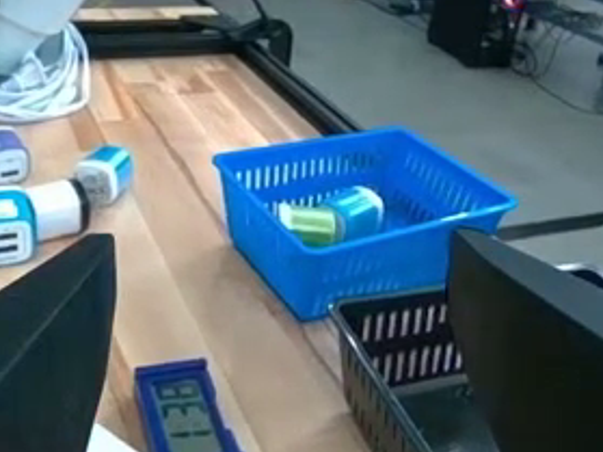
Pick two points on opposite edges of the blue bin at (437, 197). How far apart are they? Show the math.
Physical size ≈ 16.3 cm
Opposite edges: (235, 243), (500, 190)
Size in the image = sqrt((500 - 235)^2 + (243 - 190)^2) = 270 px
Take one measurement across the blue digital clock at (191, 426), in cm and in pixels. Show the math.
Physical size ≈ 3.4 cm
Opposite edges: (147, 437), (221, 420)
Size in the image = sqrt((221 - 147)^2 + (437 - 420)^2) = 76 px
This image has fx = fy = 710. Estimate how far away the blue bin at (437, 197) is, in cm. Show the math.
Distance = focal length * physical size / size in the image = 710 * 16.3 / 270 = 42.9 cm
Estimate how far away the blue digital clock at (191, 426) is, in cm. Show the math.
Distance = focal length * physical size / size in the image = 710 * 3.4 / 76 = 31.8 cm
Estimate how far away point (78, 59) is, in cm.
64.8
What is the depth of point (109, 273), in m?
0.10
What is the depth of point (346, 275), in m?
0.38
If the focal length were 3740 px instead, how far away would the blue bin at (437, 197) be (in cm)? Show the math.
Distance = focal length * physical size / size in the image = 3740 * 16.3 / 270 = 225.8 cm
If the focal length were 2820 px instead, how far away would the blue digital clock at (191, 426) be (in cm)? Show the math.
Distance = focal length * physical size / size in the image = 2820 * 3.4 / 76 = 126.2 cm
